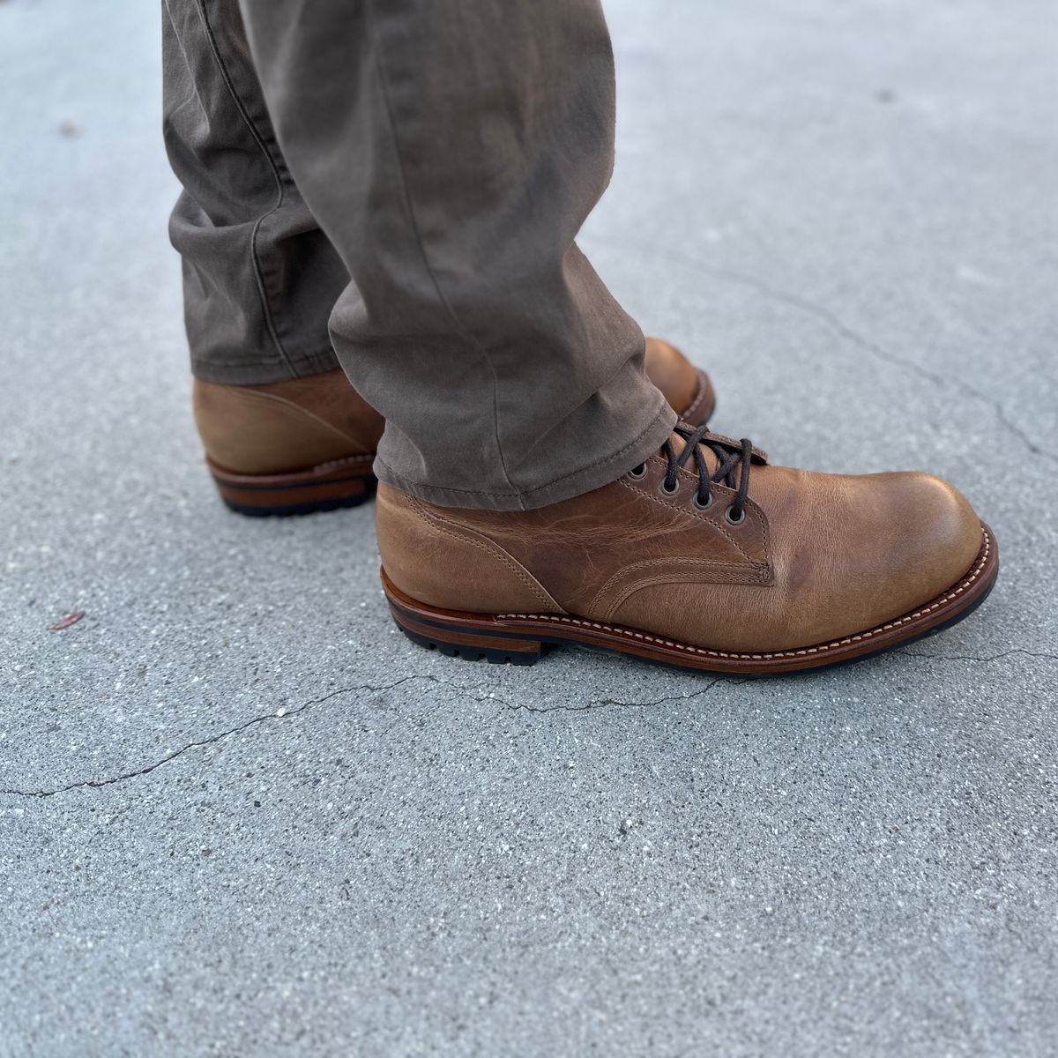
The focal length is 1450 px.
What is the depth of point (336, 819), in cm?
68.6
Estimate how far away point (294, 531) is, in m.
0.87
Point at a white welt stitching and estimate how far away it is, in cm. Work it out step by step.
Location: (760, 656)
Endpoints: (493, 618), (979, 571)
Size in the image = √((979 − 493)² + (618 − 571)²) = 488 px
Actual size ≈ 24.4 cm
Distance from the camera = focal length × actual size ÷ size in the image = 1450 × 24.4 ÷ 488 = 72.5 cm
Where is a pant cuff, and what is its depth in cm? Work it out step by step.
Location: (552, 487)
Endpoints: (379, 478), (671, 432)
Size in the image = √((671 − 379)² + (478 − 432)²) = 296 px
Actual size ≈ 14.3 cm
Distance from the camera = focal length × actual size ÷ size in the image = 1450 × 14.3 ÷ 296 = 70.1 cm
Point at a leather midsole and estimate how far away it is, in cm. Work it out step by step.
Location: (699, 654)
Endpoints: (398, 620), (987, 591)
Size in the image = √((987 − 398)² + (620 − 591)²) = 590 px
Actual size ≈ 30.0 cm
Distance from the camera = focal length × actual size ÷ size in the image = 1450 × 30.0 ÷ 590 = 73.7 cm
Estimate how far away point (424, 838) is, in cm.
67.6
